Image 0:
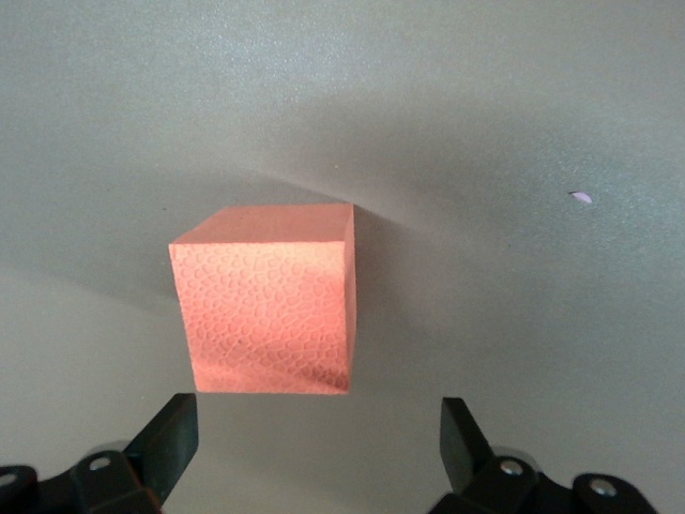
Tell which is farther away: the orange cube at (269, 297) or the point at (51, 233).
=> The point at (51, 233)
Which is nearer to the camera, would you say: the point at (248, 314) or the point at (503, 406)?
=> The point at (248, 314)
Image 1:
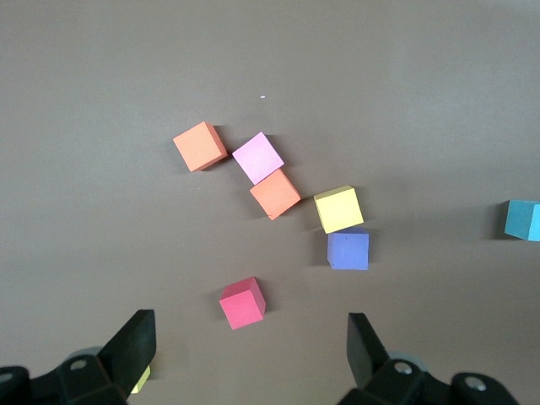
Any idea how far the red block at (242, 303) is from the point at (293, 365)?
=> 7.4 inches
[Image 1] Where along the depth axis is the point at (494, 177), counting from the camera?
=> 22.7 inches
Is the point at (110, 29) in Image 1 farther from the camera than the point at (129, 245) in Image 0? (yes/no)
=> Yes
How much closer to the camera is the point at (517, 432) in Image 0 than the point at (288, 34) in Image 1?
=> 12.8 inches
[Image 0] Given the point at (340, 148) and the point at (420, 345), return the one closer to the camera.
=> The point at (340, 148)
